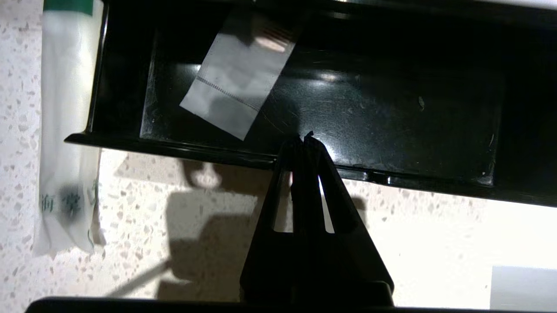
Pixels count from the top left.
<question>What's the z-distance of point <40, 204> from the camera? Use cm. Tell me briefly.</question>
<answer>14.7 centimetres, roughly.</answer>
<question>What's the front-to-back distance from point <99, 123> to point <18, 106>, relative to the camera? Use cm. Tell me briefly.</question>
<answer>Point <18, 106> sits 2.8 centimetres further back.</answer>
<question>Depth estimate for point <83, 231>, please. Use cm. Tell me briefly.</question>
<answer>Roughly 14.9 centimetres from the viewpoint.</answer>
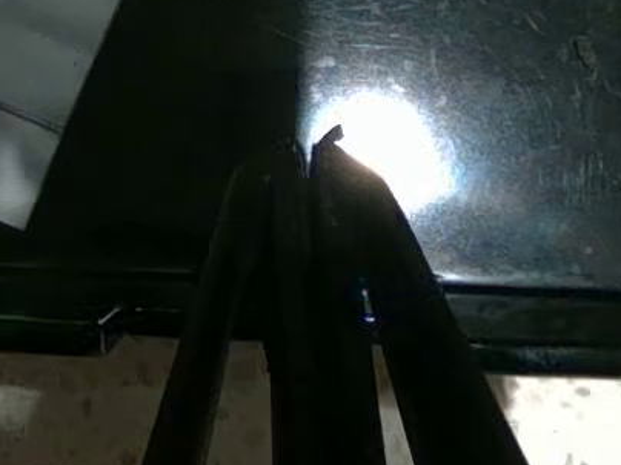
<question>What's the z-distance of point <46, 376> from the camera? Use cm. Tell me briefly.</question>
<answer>18.4 centimetres, roughly.</answer>
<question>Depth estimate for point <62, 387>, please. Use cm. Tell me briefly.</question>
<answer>Roughly 18.4 centimetres from the viewpoint.</answer>
